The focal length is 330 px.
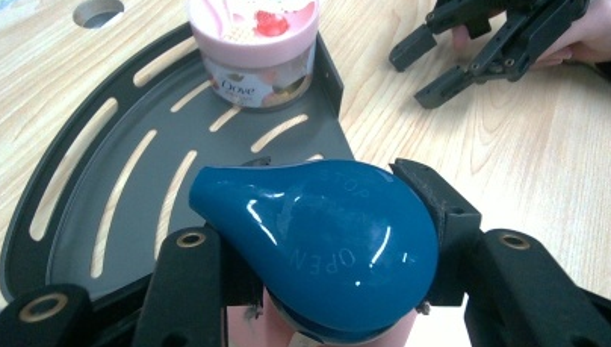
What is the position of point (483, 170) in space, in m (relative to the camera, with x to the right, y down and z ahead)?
(0.140, -0.002, 0.258)

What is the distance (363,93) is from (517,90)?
143 millimetres

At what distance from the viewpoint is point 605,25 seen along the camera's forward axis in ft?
0.758

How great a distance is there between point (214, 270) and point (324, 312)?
2.4cm

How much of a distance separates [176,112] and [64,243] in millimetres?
125

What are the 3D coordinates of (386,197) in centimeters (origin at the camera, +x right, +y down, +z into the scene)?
(1.8, 0.6, 7.5)

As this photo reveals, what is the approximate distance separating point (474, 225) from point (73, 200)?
10.13 inches

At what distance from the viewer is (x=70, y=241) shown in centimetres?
21.9

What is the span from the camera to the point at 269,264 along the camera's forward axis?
0.072 metres

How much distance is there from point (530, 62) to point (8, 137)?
1.306 ft

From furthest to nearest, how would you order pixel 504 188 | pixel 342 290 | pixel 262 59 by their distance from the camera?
pixel 504 188, pixel 262 59, pixel 342 290

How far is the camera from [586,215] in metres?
0.243

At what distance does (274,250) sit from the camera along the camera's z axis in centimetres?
7.1

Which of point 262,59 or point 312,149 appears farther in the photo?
point 312,149

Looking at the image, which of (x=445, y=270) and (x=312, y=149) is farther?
(x=312, y=149)

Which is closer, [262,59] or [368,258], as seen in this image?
[368,258]

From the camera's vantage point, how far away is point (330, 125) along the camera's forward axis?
272mm

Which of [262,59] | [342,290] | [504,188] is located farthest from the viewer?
[504,188]

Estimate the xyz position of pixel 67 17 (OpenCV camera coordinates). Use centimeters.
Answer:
(-24.1, -15.8, 32.8)

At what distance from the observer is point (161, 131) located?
264 mm

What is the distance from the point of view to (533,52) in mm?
224

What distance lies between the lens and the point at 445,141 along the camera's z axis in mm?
270

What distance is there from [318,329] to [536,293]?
0.137 ft
